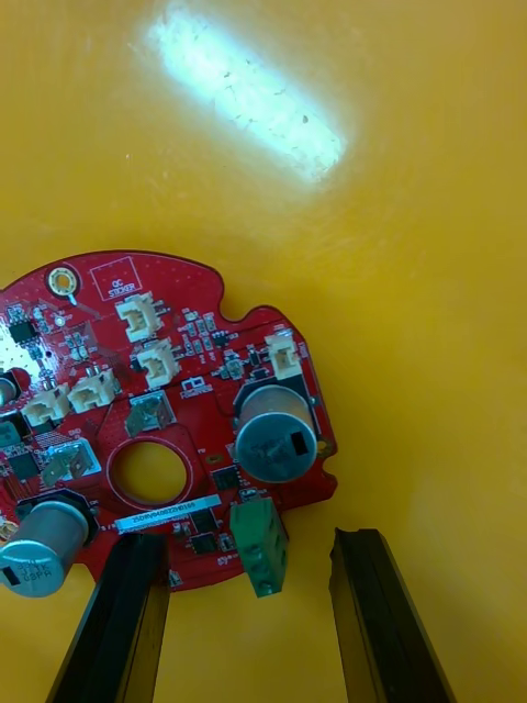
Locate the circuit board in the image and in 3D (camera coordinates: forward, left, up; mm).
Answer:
(198, 363), at (95, 12, -5)

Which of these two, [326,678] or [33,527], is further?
[326,678]

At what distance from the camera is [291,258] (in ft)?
0.34

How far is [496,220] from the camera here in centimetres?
10.0

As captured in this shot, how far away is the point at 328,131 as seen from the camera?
9.9 cm

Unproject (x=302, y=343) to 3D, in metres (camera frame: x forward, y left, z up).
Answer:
(0.094, -0.011, -0.001)

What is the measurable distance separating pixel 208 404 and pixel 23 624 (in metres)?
0.09

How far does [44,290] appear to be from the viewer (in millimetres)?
91

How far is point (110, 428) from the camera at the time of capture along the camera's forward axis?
100mm

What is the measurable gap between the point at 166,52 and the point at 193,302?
0.196 ft

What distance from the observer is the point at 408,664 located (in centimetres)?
6.7

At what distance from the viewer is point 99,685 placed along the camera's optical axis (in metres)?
0.07

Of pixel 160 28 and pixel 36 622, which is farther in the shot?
pixel 36 622

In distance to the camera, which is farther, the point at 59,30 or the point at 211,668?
the point at 211,668

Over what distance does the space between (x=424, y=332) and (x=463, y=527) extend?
0.172 feet

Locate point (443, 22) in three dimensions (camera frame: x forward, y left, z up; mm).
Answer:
(95, -42, 71)

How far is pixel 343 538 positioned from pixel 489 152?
9.4cm

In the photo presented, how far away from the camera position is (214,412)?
0.10 metres
